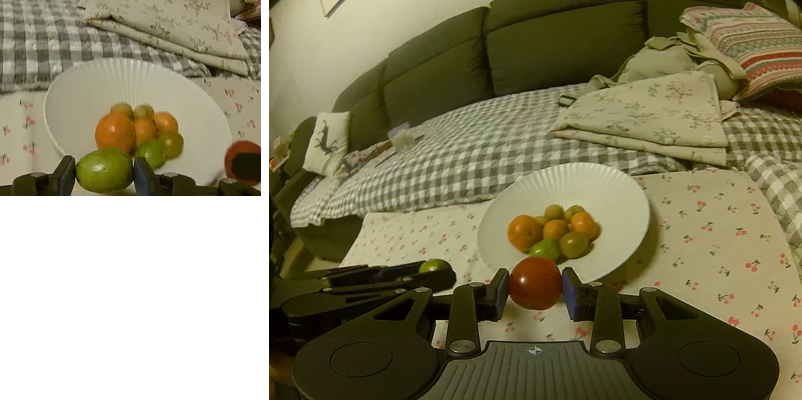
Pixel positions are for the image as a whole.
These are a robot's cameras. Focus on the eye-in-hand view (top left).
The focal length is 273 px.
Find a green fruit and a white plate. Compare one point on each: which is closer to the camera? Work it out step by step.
Green fruit: pixel (104, 170), depth ≈ 14.1 cm
White plate: pixel (94, 87), depth ≈ 33.7 cm
Compare the depths: 14.1 < 33.7
Closer: green fruit
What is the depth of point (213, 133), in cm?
30.0
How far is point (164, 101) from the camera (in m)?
0.349
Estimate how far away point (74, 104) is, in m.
0.305
